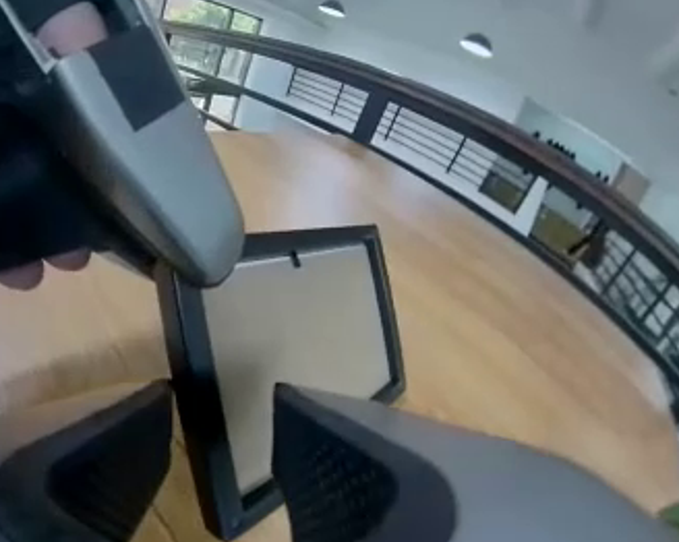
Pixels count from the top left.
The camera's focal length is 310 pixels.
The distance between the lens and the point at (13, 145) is 0.048 m.
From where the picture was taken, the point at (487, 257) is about 0.560 m away.
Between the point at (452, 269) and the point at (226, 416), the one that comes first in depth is the point at (226, 416).
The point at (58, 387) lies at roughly 0.108 m from the camera.
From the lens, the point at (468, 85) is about 4.831 m away.
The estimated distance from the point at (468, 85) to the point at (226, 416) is 6.051 m.
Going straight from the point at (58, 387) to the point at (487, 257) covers 0.600 m.
